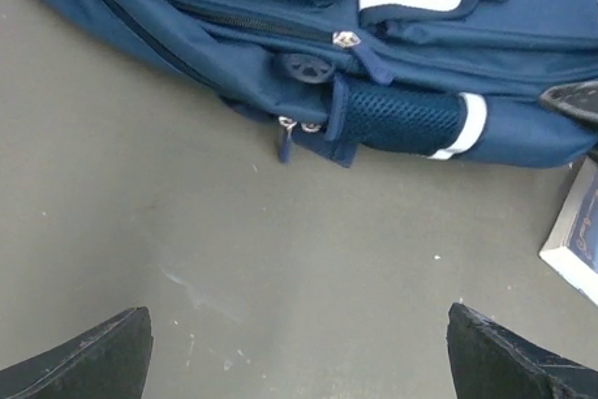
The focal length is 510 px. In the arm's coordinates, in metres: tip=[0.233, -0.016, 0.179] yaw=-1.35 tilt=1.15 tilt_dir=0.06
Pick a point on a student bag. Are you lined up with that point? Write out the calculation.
Student bag: at (417, 31)
Going straight down, the gripper lands at: (209, 352)
Gap right in the picture ~ 0.106 m
Gap up in the picture ~ 0.188 m
Picture right, in the arm's axes = (cos(yaw), sin(yaw)) = (cos(-1.35), sin(-1.35)) = (0.219, -0.976)
Picture up, in the arm's axes = (-sin(yaw), cos(yaw)) = (0.976, 0.219)
Move = gap right * picture right + gap up * picture up = 0.106 * (0.219, -0.976) + 0.188 * (0.976, 0.219) = (0.207, -0.062) m
Goal = tip + move = (0.233, -0.016) + (0.207, -0.062) = (0.440, -0.078) m
Length of the move = sqrt(0.207**2 + (-0.062)**2) = 0.216 m
Lined up (within 0.02 m)? 0.216 >= 0.02, so no
